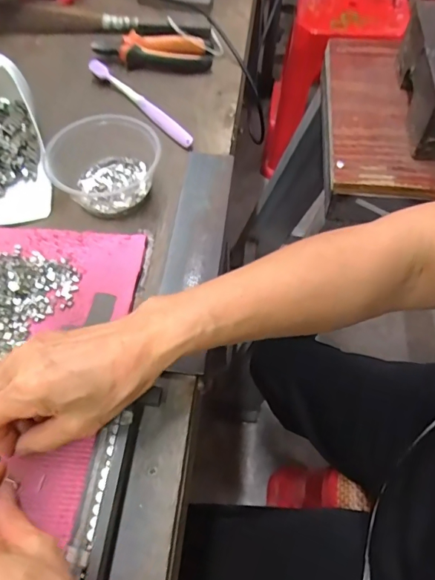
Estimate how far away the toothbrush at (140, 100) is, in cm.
51.9
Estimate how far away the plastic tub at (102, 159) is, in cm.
43.8
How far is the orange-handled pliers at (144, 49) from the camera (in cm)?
56.3
